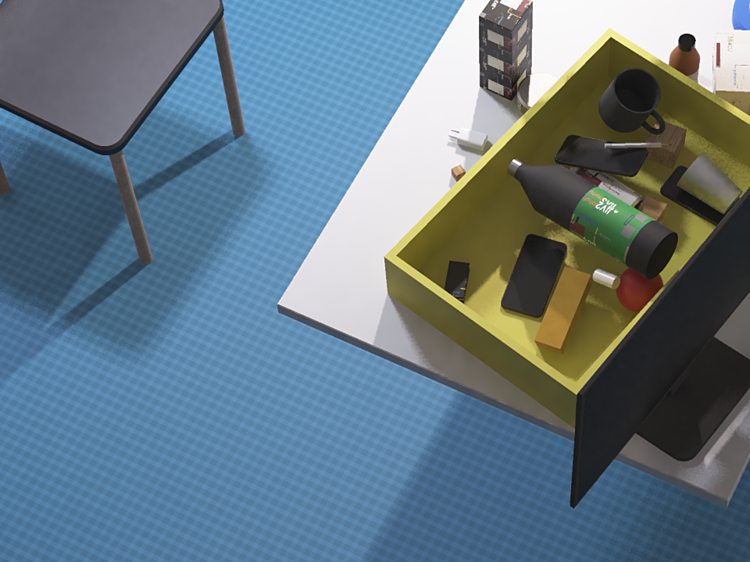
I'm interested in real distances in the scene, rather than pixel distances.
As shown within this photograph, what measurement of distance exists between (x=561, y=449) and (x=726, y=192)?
0.906m

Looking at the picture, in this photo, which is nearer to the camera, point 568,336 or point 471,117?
point 568,336

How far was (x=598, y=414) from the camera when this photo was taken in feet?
9.885

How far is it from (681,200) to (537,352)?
383 millimetres

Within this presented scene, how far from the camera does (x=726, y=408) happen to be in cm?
336.9

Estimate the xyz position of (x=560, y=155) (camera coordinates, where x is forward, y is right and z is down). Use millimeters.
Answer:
(3575, 318, -215)

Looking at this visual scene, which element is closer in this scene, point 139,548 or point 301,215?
point 139,548

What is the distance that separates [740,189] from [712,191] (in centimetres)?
5.1

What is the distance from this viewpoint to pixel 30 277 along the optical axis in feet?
14.812

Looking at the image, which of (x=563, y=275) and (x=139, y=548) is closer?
(x=563, y=275)

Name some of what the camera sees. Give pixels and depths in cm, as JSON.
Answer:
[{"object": "block", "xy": [563, 310], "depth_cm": 343.2}, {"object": "box", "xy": [457, 279], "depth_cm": 349.7}]

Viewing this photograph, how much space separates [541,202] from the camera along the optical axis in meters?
3.455

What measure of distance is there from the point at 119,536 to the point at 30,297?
608 millimetres

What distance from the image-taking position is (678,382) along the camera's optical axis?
3.371 metres

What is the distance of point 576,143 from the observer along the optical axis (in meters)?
3.591

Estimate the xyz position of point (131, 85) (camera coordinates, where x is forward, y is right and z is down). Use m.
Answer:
(4.191, -0.489, -0.393)

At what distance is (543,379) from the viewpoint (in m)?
3.322

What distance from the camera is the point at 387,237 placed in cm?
357.8
